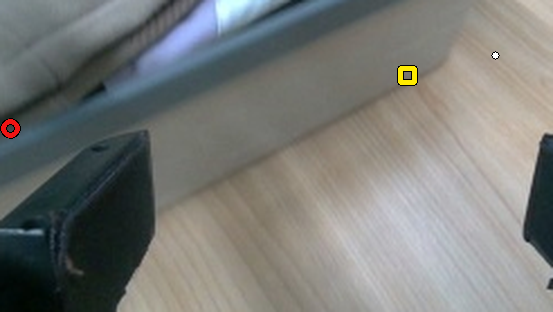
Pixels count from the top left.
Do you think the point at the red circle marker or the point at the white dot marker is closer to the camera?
point at the red circle marker
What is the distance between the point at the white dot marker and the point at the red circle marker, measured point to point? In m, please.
0.225
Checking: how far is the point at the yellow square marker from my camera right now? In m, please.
0.231
